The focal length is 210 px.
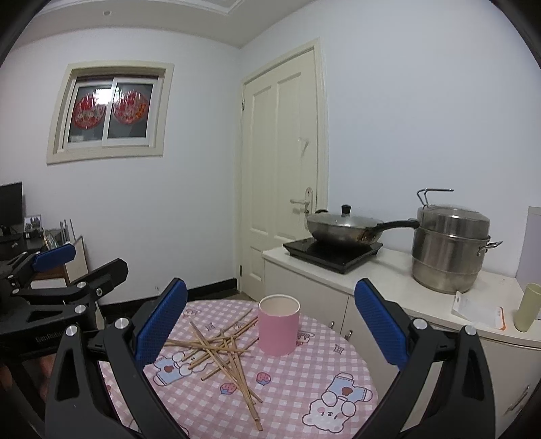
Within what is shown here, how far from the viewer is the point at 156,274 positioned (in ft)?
5.027

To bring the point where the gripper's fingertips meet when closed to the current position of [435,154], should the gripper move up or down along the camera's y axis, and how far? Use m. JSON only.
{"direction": "up", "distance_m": 0.319}

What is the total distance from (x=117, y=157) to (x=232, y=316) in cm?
146.3

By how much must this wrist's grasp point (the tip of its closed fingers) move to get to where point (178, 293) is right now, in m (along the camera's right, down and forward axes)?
(-0.050, 0.003, -0.028)

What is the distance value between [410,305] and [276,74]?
1657mm

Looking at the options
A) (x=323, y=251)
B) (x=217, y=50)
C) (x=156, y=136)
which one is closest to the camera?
(x=323, y=251)

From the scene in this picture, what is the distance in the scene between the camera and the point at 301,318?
49.4 cm

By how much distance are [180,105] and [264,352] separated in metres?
1.794

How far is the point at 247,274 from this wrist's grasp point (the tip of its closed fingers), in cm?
181.7

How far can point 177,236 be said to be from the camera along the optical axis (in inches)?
63.65

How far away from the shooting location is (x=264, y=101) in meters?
1.474

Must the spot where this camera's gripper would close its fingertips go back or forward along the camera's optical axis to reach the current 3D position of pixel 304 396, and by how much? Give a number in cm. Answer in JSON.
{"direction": "forward", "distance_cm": 12.4}

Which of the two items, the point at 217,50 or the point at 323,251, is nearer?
the point at 323,251

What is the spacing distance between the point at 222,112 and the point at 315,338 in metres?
1.859

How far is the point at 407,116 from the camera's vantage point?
71.6cm

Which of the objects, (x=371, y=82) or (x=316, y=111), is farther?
(x=316, y=111)

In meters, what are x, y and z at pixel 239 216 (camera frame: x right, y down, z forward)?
(-0.264, -0.032, 1.878)

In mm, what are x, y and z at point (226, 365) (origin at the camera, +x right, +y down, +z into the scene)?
(-81, 271, 318)

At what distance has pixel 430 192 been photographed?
69.1 centimetres

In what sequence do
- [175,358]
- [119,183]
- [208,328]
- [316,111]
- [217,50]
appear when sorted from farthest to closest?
1. [217,50]
2. [119,183]
3. [316,111]
4. [208,328]
5. [175,358]

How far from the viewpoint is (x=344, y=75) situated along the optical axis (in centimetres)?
92.0

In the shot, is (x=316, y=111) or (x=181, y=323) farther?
(x=316, y=111)

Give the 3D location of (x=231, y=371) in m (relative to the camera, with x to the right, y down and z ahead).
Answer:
(-0.070, 0.277, 0.306)

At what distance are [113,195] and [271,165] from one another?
122.0cm

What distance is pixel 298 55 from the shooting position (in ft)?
3.762

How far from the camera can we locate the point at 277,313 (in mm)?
415

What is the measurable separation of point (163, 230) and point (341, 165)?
54.40 inches
